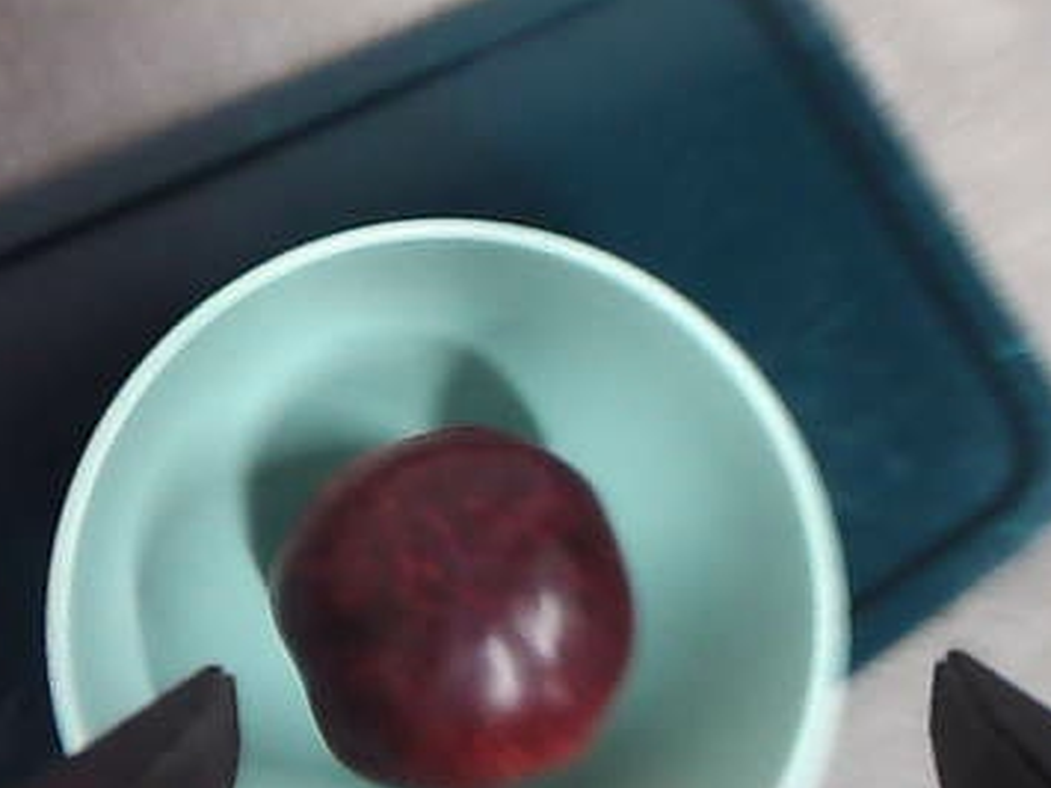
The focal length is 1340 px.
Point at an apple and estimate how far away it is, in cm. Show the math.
Location: (454, 602)
Opposite edges: (391, 444), (524, 777)
Apparent size = sqrt((524 - 391)**2 + (777 - 444)**2) = 359 px
Actual size ~ 5.8 cm
Distance from the camera = focal length * actual size / apparent size = 1340 * 5.8 / 359 = 21.6 cm
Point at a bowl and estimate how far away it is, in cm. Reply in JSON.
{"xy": [336, 380], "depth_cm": 25.4}
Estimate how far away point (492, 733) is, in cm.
20.6
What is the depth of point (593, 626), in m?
0.21
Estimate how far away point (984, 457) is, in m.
0.30
